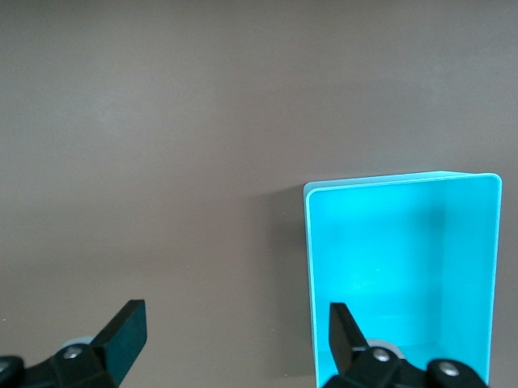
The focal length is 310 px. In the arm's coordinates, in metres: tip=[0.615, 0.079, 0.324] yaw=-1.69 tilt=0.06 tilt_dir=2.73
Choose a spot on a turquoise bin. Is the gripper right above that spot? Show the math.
Turquoise bin: pixel (401, 246)
Going straight down, the gripper lands at: (255, 197)
Gap right in the picture: about 0.236 m
Gap up in the picture: about -0.082 m
Picture right, in the arm's axes = (cos(yaw), sin(yaw)) = (cos(-1.69), sin(-1.69)) = (-0.119, -0.993)
Picture up, in the arm's axes = (-sin(yaw), cos(yaw)) = (0.993, -0.119)
Move = gap right * picture right + gap up * picture up = 0.236 * (-0.119, -0.993) + (-0.082) * (0.993, -0.119) = (-0.110, -0.225) m
New position = tip + move = (0.615, 0.079) + (-0.110, -0.225) = (0.505, -0.146) m
Distance to move = sqrt((-0.110)^2 + (-0.225)^2) = 0.250 m
Lined up (within 0.02 m)? 0.250 >= 0.02, so no
